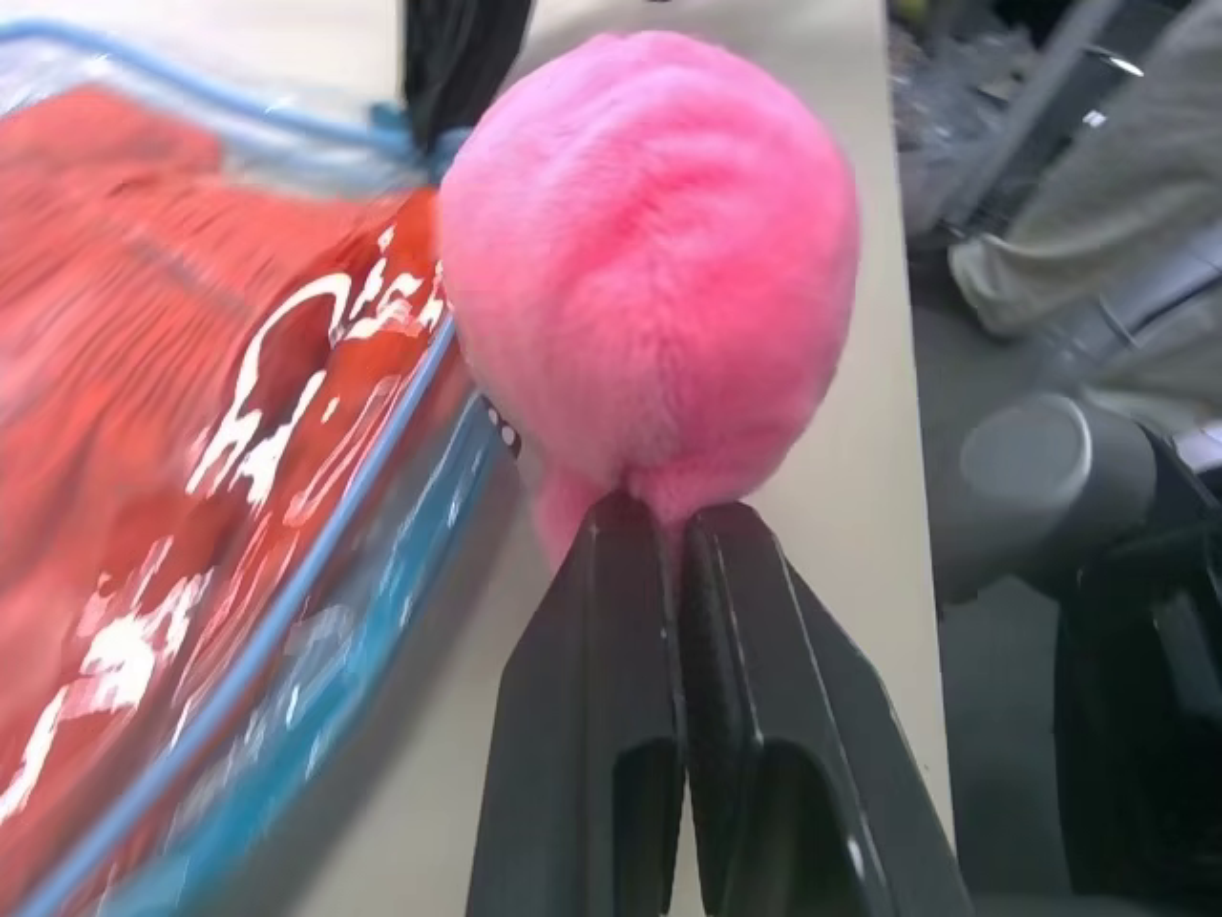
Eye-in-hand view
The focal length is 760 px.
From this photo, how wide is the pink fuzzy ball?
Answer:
Maybe 5 cm.
